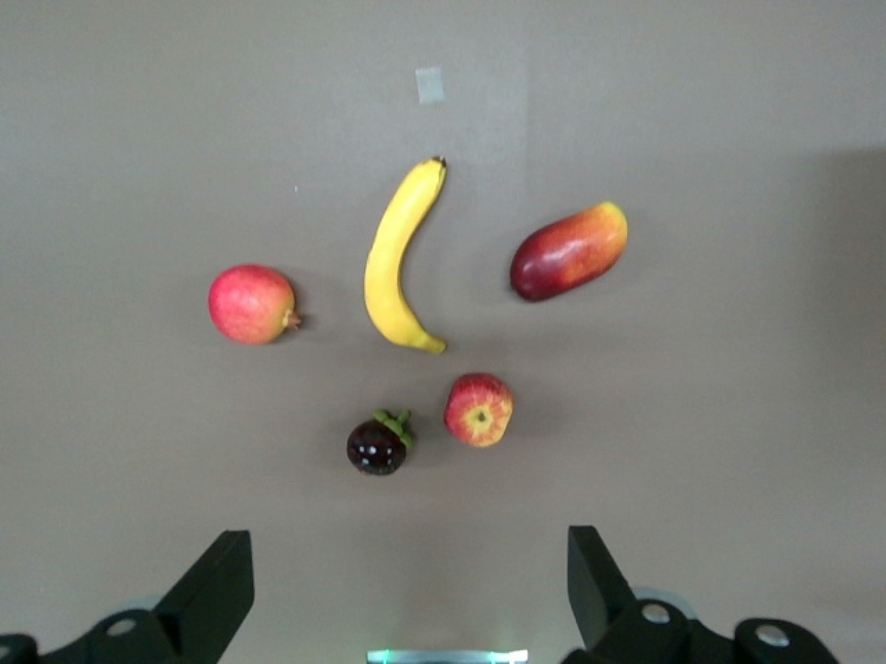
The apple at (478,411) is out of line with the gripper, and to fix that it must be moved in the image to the left.
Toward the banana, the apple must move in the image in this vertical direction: up.
